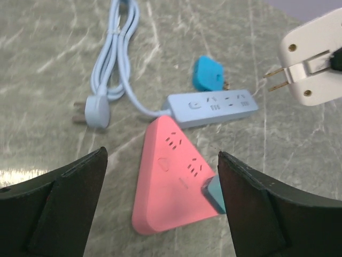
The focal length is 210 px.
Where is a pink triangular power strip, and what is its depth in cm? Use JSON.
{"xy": [173, 176], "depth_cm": 23.4}
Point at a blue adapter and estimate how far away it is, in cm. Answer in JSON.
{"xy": [208, 74], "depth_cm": 35.0}
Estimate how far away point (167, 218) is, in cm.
21.5
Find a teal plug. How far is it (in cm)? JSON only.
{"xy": [213, 190], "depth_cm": 23.5}
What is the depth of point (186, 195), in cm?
23.5
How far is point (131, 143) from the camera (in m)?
0.263
